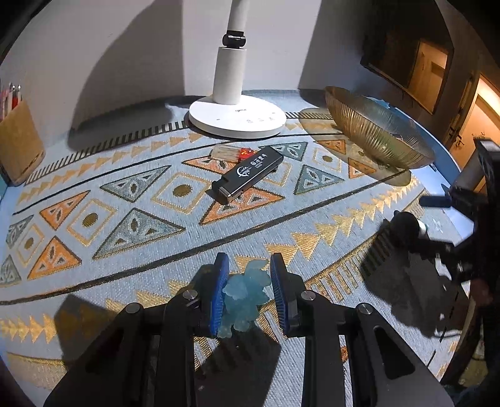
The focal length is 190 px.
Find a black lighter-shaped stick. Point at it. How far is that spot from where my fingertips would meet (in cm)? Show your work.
Where the fingertips would meet: at (247, 259), depth ≈ 13.1 cm
Black lighter-shaped stick: at (248, 174), depth ≈ 18.0 cm
Forward = object depth - fingertip depth = 18.0 - 13.1 = 4.9 cm
Right of the fingertips ≈ 0.1 cm
Down from the fingertips ≈ -6.8 cm
Total distance = √(forward² + right² + down²) = √(4.9² + 0.1² + (-6.8)²) = 8.4 cm
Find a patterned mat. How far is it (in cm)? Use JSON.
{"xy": [131, 225], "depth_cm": 14.4}
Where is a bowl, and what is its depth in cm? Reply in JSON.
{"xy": [368, 131], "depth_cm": 22.6}
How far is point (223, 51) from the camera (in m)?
0.215
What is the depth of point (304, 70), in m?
0.360
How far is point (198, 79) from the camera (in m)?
0.295
